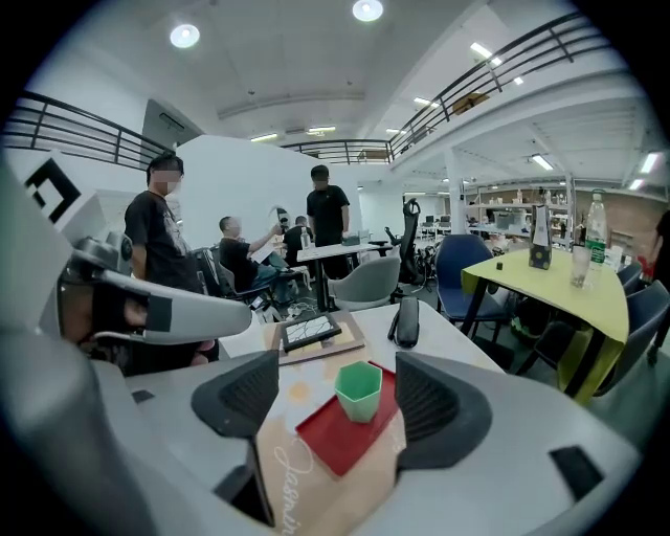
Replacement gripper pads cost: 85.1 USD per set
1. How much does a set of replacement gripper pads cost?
85.1 USD
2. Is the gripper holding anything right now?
No, its jaws are open and nothing is gripped between them.
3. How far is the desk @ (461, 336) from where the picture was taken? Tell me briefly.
325 mm or so.
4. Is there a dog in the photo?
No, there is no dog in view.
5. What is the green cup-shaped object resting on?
A flat red object
